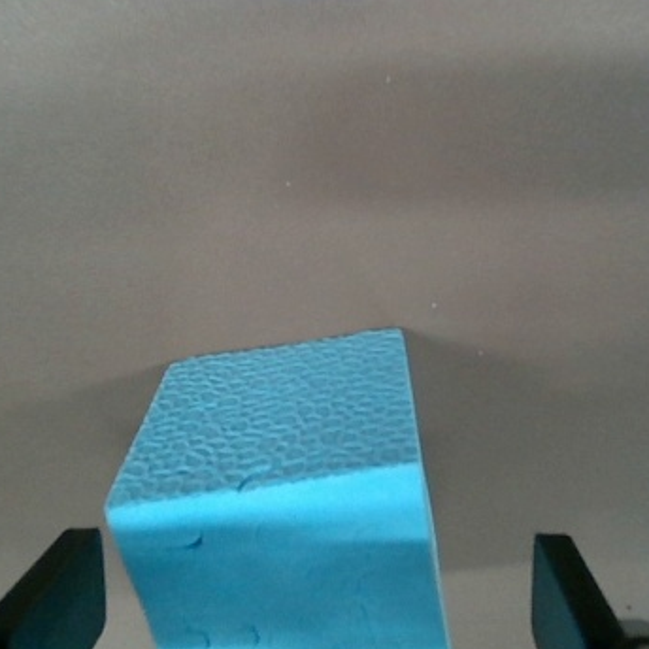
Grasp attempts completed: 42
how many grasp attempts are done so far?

42 grasp attempts have been completed.

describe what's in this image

A light blue foam-like block with a pebbled top sits on a plain grey-brown surface, with a dark gripper finger at each lower corner.

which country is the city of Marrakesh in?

Morocco

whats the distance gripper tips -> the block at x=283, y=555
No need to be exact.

Approximately 32 mm

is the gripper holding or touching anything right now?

Doesn't look like it

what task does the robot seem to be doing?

Probably lining up to grasp something

